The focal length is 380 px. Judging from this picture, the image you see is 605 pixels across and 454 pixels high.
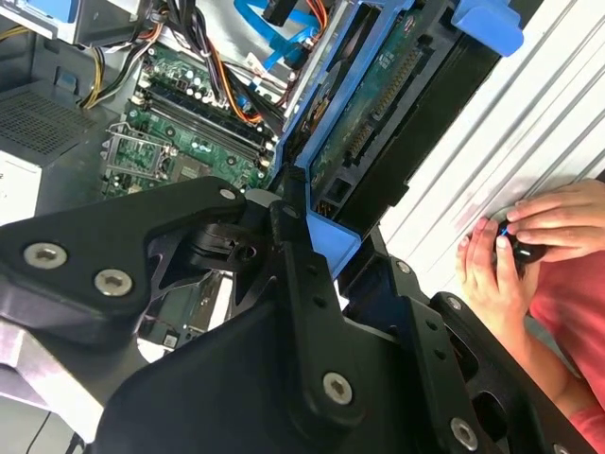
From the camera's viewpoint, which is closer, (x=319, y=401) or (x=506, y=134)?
(x=319, y=401)

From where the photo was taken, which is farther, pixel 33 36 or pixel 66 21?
pixel 33 36

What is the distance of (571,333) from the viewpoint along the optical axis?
0.677m

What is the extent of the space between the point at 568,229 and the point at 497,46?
16.81 inches

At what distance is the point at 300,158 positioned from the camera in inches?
6.28

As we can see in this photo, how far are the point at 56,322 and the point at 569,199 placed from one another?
0.517m

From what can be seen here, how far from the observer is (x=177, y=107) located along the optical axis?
1.310 ft

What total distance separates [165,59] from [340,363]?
0.403m

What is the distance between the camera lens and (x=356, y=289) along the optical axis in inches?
5.10

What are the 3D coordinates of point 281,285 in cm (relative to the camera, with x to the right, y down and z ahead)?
(-0.4, 1.4, 8.5)

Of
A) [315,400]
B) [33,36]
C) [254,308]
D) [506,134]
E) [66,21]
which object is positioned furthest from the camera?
[506,134]

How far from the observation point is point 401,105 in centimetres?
11.0

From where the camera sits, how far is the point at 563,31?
383 mm

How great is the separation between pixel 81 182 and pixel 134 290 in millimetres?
396

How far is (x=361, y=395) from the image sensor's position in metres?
0.063

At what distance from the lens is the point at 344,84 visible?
141 millimetres

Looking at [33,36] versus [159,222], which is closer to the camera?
[159,222]

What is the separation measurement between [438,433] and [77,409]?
0.060 metres

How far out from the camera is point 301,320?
7.3 centimetres

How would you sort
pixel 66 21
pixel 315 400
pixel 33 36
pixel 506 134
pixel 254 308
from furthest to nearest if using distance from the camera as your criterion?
pixel 506 134 → pixel 33 36 → pixel 66 21 → pixel 254 308 → pixel 315 400

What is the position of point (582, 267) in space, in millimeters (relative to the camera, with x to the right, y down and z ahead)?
(480, 71, 630)

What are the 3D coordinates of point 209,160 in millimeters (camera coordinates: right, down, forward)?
(-108, -77, 444)

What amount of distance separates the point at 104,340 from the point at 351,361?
4.3 cm
